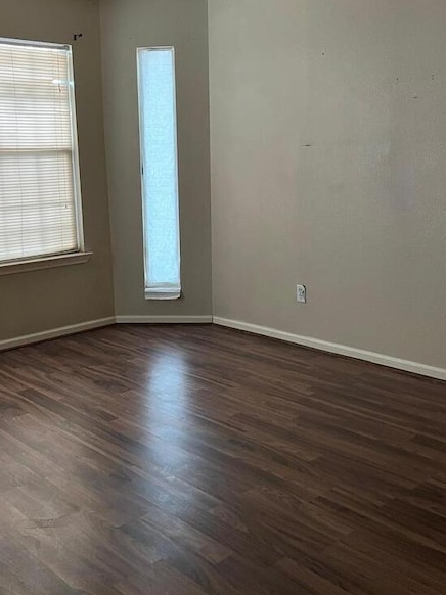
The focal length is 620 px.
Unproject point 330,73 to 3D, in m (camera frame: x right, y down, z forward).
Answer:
(0.70, -1.46, 3.98)

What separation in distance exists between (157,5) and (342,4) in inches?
59.9

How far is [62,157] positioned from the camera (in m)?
4.69

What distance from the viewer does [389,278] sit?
394 cm

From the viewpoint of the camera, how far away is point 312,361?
418cm

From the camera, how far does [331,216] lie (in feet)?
13.7

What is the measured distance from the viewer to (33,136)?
14.7ft

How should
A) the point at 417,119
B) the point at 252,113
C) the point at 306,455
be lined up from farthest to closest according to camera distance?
the point at 252,113
the point at 417,119
the point at 306,455

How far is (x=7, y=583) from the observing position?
2.06m

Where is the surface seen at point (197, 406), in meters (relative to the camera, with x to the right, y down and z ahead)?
(-0.14, 0.60, 3.46)

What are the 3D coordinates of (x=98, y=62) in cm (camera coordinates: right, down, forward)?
(-98, -186, 473)

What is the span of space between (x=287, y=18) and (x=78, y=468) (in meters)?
3.18

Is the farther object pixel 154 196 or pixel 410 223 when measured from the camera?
pixel 154 196

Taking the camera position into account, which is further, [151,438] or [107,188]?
[107,188]

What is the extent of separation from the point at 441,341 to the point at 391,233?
709 millimetres

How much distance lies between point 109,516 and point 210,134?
3186 millimetres

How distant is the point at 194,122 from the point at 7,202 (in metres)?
1.56

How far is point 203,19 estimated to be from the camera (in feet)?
15.1

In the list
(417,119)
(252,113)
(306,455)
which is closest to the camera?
(306,455)

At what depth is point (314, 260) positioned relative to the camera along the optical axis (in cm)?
432

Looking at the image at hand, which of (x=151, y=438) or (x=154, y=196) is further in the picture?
(x=154, y=196)

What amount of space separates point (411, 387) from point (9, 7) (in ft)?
12.0

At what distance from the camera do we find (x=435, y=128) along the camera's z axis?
3582 millimetres
